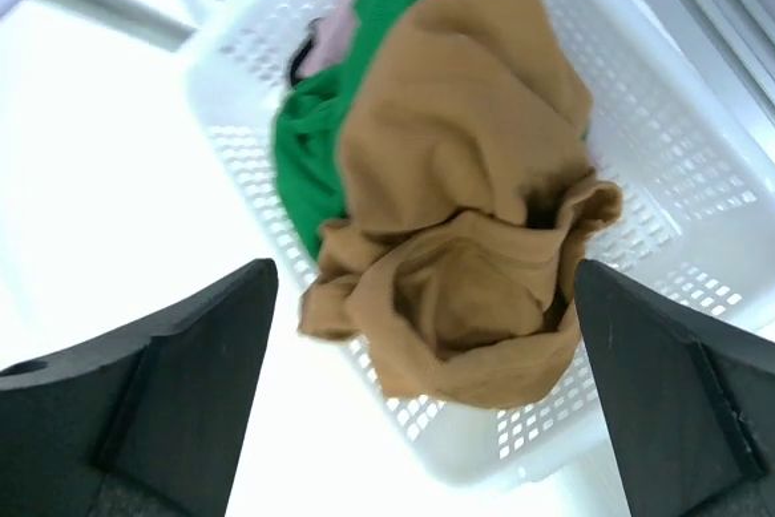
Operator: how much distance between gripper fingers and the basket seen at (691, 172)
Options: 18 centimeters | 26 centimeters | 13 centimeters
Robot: 26 centimeters
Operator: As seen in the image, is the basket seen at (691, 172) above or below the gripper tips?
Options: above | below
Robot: above
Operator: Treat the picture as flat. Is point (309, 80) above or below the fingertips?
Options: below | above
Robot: above
